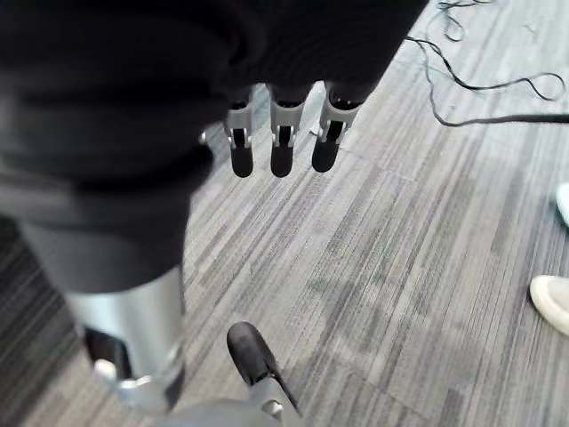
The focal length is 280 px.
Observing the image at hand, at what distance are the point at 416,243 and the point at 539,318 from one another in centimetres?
25.3

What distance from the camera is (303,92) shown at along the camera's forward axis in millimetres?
123

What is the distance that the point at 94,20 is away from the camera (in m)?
0.04

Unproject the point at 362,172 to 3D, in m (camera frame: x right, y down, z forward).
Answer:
(0.196, -0.134, 0.650)

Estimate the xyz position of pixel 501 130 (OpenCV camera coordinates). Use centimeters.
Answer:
(56.5, -25.1, 70.5)

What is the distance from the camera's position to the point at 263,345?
0.49 m

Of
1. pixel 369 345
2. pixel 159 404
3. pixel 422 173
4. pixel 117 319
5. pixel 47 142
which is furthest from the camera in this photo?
pixel 422 173

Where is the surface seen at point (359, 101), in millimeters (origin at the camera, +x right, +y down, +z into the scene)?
(33, -52, 113)

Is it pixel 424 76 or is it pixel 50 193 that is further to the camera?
pixel 424 76

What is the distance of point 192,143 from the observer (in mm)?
72

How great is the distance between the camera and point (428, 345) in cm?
50.4

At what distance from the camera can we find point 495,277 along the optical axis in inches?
21.81

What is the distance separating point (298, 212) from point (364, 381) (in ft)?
1.12

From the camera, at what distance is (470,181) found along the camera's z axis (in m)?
0.65

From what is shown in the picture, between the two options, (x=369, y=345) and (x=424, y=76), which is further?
(x=424, y=76)

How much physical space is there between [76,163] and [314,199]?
577 mm

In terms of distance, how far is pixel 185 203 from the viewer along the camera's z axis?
81 mm

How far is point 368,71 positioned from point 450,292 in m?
0.58

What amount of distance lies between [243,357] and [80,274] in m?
0.44

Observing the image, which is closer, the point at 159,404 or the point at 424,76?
the point at 159,404

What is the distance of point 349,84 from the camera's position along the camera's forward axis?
0.280 ft

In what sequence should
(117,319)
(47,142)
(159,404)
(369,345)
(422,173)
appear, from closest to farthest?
1. (47,142)
2. (117,319)
3. (159,404)
4. (369,345)
5. (422,173)

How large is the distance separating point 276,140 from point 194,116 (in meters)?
0.11
